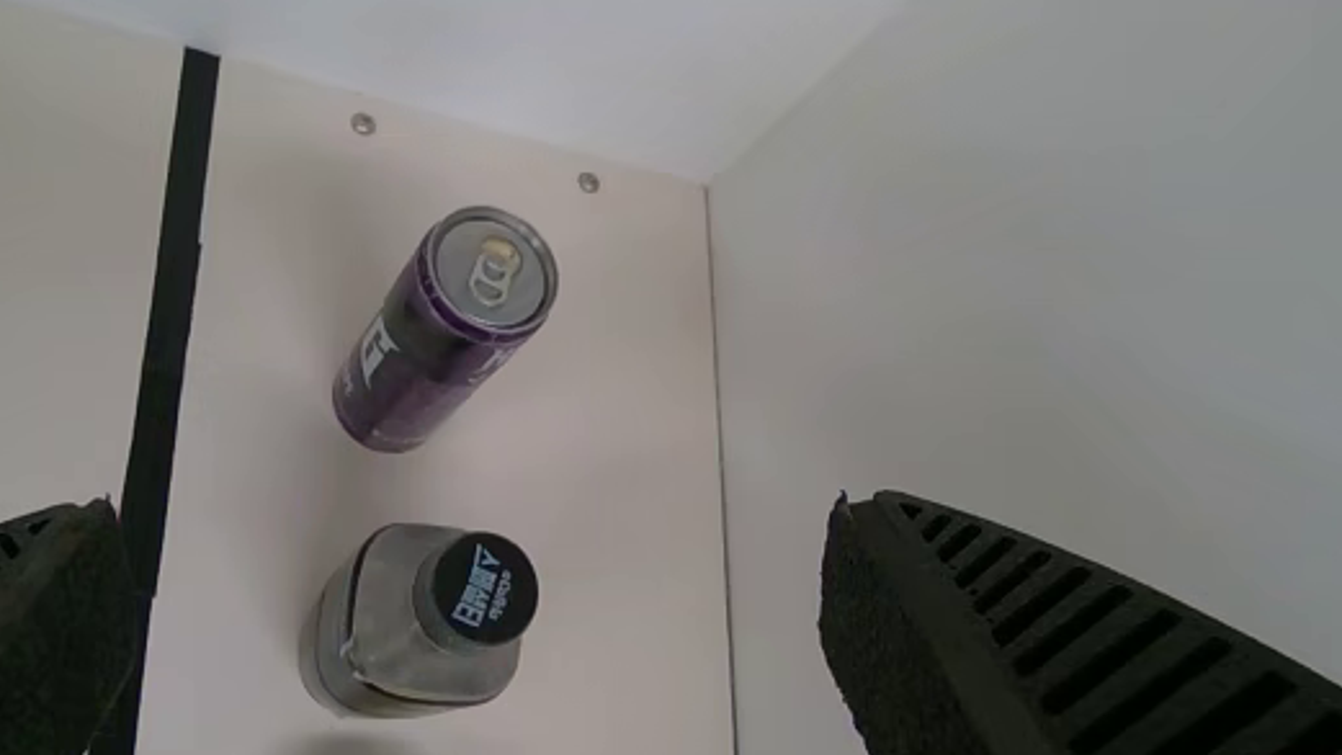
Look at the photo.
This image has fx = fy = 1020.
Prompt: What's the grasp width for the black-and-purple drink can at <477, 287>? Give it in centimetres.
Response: 5.2

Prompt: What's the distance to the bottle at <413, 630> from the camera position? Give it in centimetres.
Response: 35.0

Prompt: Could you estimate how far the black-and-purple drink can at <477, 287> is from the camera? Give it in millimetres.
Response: 389

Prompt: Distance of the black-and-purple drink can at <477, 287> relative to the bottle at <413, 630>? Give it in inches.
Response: 5.2

